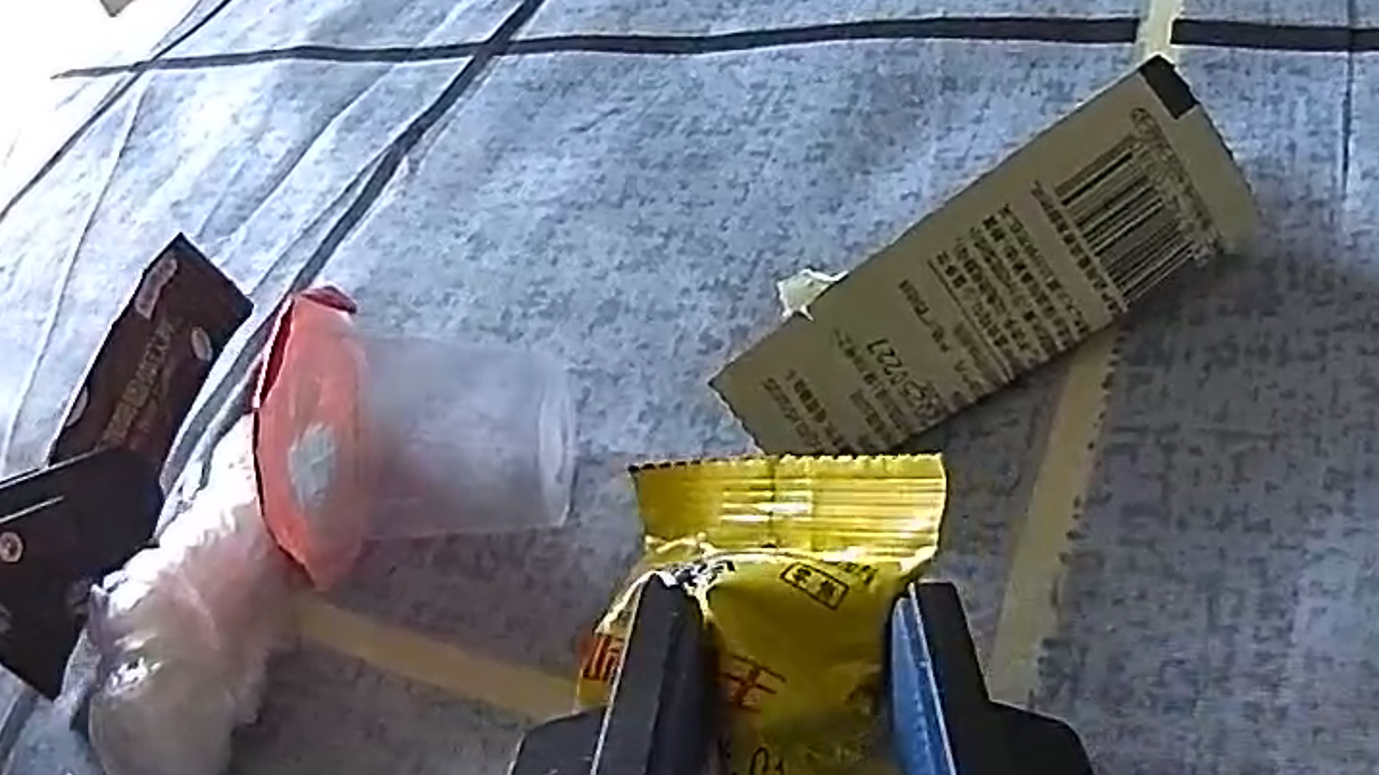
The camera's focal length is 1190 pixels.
Q1. Does the pale green wrapper at pixel (1006, 272) measure wider than 5cm across? Write 1 for yes and 0 for no.
A1. 0

Q2. Where along the depth axis is the pale green wrapper at pixel (1006, 272), counting from the camera?
A2. 16.9cm

Q3. Okay, and how long is the pale green wrapper at pixel (1006, 272)?
A3. 8.4cm

